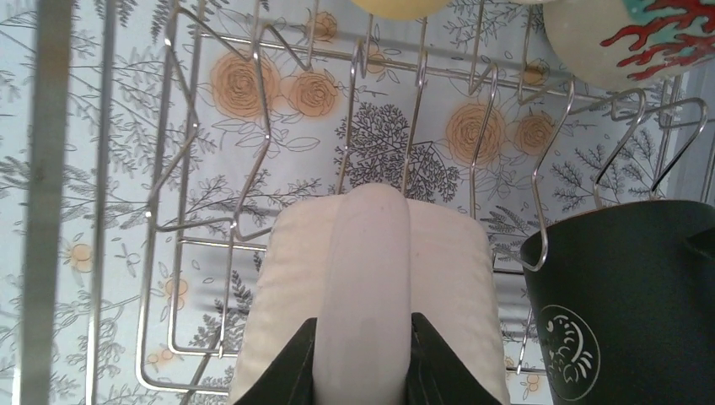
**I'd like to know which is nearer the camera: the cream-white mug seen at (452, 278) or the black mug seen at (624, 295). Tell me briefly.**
Pretty sure it's the cream-white mug.

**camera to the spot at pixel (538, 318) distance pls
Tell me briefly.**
The spot at pixel (538, 318) sits about 168 mm away.

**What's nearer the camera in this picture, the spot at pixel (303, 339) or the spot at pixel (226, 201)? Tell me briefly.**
It looks like the spot at pixel (303, 339) is nearer.

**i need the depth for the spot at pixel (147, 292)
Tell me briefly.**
Its depth is about 219 mm.

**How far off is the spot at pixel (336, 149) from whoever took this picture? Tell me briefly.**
Maybe 224 mm.

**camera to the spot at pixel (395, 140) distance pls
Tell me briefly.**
It's 228 mm away.

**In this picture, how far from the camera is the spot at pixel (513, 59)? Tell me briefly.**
232 mm, roughly.

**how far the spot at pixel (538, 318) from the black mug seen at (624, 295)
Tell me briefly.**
Approximately 41 mm.

